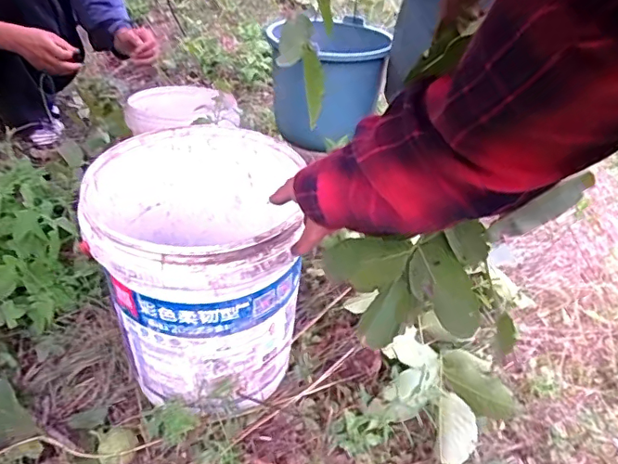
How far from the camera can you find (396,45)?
47.42 inches

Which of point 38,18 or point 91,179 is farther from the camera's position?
point 38,18

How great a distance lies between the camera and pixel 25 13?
1361mm

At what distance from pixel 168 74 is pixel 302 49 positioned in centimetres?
146.3

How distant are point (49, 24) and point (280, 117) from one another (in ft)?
2.427

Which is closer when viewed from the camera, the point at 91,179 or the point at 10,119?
the point at 91,179

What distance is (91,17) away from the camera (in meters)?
1.459

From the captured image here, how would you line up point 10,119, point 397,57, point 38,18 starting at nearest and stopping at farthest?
point 397,57 < point 38,18 < point 10,119

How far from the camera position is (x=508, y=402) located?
0.757m

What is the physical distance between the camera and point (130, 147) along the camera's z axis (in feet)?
2.530

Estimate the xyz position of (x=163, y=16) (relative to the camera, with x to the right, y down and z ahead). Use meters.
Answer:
(-0.744, -1.106, 2.684)

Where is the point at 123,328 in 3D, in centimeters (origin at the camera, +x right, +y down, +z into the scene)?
(-26.2, 13.6, 74.2)

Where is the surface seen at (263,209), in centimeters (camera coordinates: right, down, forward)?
(-7.8, -3.9, 88.8)

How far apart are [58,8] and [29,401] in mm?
1090

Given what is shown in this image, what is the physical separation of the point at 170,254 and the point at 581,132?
1.496 feet

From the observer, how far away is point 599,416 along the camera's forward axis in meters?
0.873

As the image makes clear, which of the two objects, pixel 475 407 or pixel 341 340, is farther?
pixel 341 340

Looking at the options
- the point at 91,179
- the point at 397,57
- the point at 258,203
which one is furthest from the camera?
the point at 397,57

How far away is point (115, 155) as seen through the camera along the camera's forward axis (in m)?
0.755

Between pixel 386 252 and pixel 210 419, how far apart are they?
468 millimetres

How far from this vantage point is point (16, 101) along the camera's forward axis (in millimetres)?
1508

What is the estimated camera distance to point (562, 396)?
90.1cm

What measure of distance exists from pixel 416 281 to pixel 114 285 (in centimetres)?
41.1
